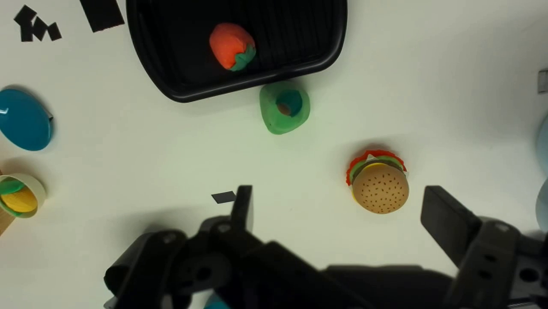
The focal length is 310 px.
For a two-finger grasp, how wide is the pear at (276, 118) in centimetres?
5.8
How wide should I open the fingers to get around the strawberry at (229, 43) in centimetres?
5.3
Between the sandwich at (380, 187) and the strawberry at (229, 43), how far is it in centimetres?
23.9
